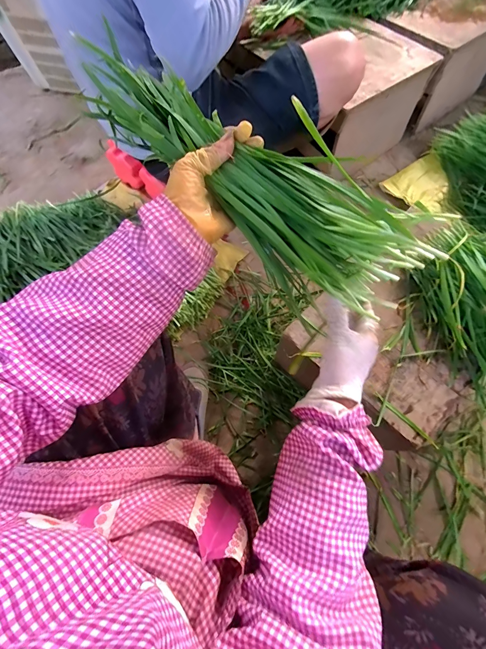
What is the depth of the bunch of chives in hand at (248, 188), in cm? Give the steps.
Edges: (78, 37), (375, 282)
Physical size: about 42.2 cm
Size in the image = sqrt((375 - 78)^2 + (282 - 37)^2) = 385 px
Focal length: about 300 px
Distance = focal length * physical size / size in the image = 300 * 42.2 / 385 = 32.9 cm
